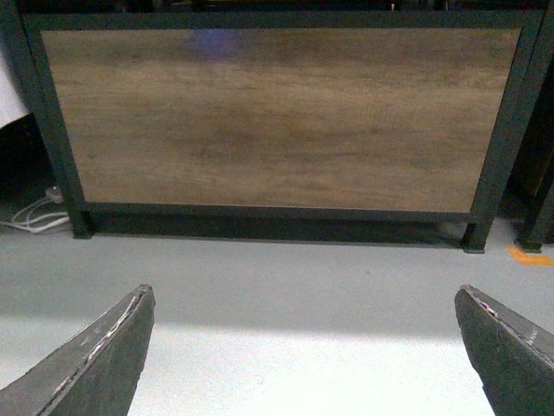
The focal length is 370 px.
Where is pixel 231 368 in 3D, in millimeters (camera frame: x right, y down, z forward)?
(-82, 293, 666)

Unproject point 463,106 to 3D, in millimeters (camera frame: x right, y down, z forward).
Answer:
(382, -207, 765)

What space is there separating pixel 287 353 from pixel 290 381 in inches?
2.30

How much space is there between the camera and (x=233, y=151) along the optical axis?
84.2cm

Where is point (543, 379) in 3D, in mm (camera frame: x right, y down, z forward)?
(52, 33, 72)

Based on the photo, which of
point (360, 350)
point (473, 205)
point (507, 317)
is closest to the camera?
point (507, 317)

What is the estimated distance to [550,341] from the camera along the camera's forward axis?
0.075 metres

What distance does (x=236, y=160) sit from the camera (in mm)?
853

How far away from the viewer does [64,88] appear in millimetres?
789

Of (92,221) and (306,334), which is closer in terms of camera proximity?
(306,334)

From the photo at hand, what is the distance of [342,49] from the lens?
72.3 centimetres

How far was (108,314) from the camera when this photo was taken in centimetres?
8.3

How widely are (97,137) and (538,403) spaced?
922 millimetres

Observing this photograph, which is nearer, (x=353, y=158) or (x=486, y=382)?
(x=486, y=382)

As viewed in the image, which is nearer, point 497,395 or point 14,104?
point 497,395

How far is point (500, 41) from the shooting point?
705 mm

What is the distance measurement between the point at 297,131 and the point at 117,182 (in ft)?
1.502

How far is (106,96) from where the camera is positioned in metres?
0.793

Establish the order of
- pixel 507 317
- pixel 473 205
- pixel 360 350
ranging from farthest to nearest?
pixel 473 205 > pixel 360 350 > pixel 507 317

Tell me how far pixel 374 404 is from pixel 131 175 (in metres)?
0.711

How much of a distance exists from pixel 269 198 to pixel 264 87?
0.857ft

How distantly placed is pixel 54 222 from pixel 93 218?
12.5 centimetres

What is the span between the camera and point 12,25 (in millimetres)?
733
